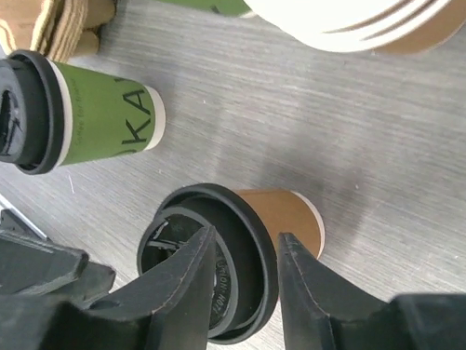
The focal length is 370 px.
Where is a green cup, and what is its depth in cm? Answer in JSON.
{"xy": [55, 114], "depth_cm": 23.9}
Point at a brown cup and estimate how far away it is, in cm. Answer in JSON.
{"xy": [284, 210], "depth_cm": 21.5}
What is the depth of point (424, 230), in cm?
21.6
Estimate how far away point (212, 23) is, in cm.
28.7
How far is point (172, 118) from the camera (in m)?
0.329
